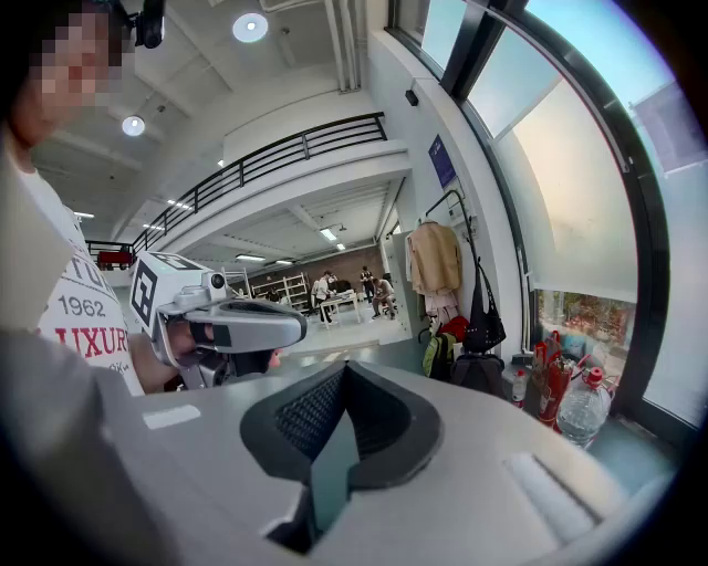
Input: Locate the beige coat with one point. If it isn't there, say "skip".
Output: <433, 255>
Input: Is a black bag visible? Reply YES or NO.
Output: YES
